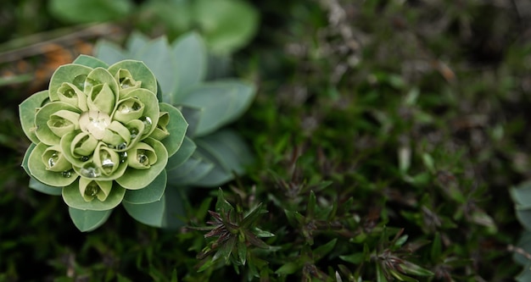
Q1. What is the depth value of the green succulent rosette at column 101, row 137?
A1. Roughly 24.4 centimetres

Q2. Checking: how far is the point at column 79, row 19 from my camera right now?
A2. Roughly 37.3 centimetres

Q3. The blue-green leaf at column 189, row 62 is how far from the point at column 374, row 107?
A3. Roughly 8.8 centimetres

